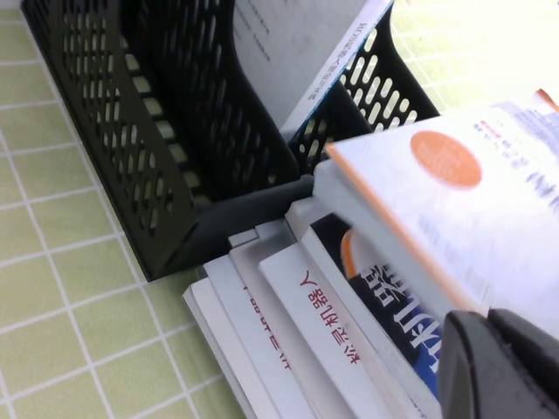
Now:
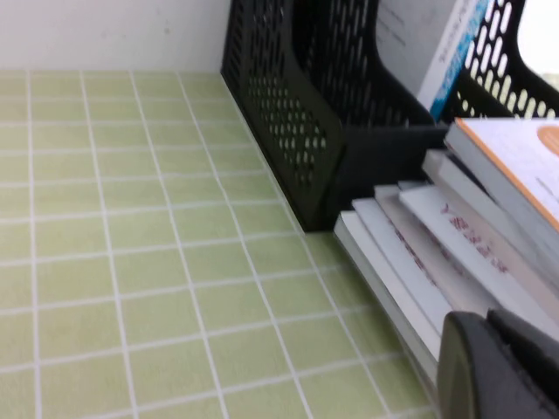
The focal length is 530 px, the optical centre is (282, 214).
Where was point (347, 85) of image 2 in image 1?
[195, 68]
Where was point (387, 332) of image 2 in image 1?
[240, 404]
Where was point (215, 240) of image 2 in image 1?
[32, 316]
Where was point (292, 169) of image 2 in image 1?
[129, 205]
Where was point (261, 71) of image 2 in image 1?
[80, 51]
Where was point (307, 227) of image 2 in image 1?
[152, 277]
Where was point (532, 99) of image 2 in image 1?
[396, 93]
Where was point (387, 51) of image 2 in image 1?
[246, 53]
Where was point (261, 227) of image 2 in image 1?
[93, 282]
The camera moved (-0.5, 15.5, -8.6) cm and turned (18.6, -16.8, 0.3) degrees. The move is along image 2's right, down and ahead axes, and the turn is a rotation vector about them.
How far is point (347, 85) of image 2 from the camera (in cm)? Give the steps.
In image 1: (195, 68)
Lens distortion: small
With the camera's turn undone = (195, 68) rotated by (-18.6, 16.8, -0.3) degrees = (353, 245)
Disparity in y = 245 − 85 = 160 px
Pixels from centre = 245 − 214 = 31 px
Depth = (focal length × move down − pixels from centre × move ahead) / disparity = (530 × 15.5 − 31 × (-8.6)) / 160 = (8215 − (-266.6)) / 160 = 8481.6 / 160 = 53.0 cm
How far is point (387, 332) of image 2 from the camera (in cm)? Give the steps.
In image 1: (240, 404)
Lens distortion: small
With the camera's turn undone = (240, 404) rotated by (-18.6, 16.8, -0.3) degrees = (408, 642)
Disparity in y = 642 − 332 = 310 px
Pixels from centre = 642 − 214 = 428 px
Depth = (focal length × move down − pixels from centre × move ahead) / disparity = (530 × 15.5 − 428 × (-8.6)) / 310 = (8215 − (-3680.8)) / 310 = 11895.8 / 310 = 38.4 cm
